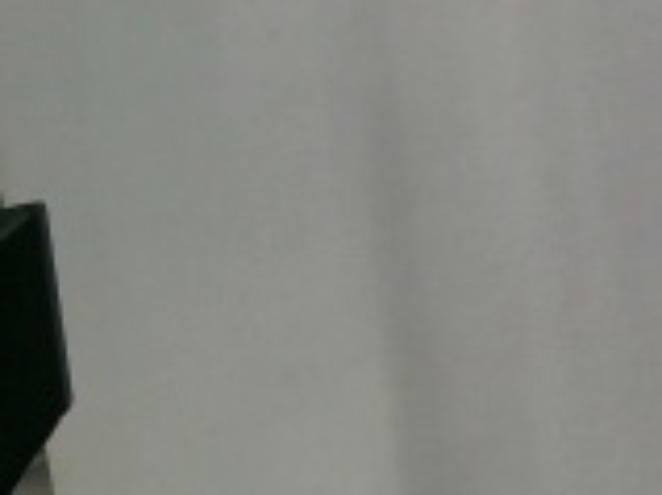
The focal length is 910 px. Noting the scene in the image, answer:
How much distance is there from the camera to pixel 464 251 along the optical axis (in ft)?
0.775

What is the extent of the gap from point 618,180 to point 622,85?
0.025m

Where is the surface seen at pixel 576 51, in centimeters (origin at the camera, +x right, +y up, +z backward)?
(6.5, 5.2, -23.1)

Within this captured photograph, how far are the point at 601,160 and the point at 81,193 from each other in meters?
0.137

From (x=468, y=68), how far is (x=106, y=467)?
0.461 ft

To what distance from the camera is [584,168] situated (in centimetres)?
23.3

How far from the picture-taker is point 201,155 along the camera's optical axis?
0.787ft

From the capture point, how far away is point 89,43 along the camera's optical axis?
0.240 m

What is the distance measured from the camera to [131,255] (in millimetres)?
242

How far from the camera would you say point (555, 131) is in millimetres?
233

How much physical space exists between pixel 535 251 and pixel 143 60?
4.49 inches

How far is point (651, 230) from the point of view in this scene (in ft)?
0.763

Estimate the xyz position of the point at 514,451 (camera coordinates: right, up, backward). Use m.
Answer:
(0.048, -0.053, -0.238)

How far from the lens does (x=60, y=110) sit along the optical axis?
24.2 cm

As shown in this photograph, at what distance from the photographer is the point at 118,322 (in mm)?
244

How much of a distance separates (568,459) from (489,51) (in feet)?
0.358

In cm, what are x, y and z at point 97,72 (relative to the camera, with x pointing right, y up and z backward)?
(-6.0, 4.6, -24.1)

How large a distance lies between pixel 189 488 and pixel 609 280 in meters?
0.122
